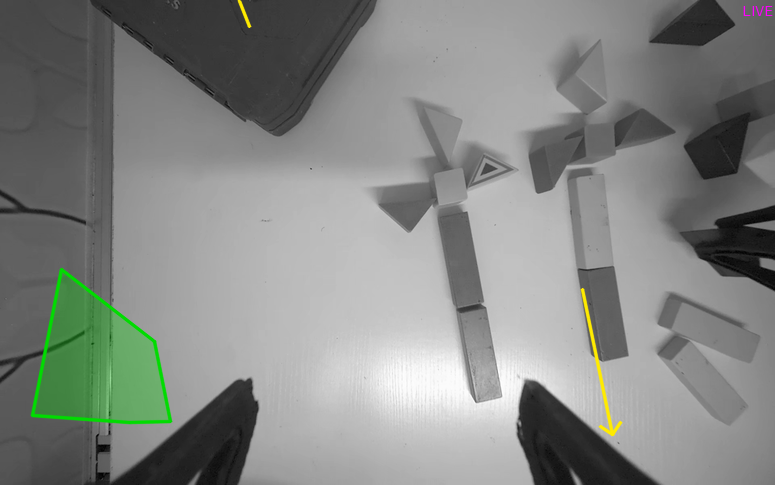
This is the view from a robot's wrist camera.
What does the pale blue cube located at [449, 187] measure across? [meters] I'd put it at 0.033 meters.
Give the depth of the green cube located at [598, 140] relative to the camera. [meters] The depth is 0.265 meters.
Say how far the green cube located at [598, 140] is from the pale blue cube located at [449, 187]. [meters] Just about 0.152 meters.
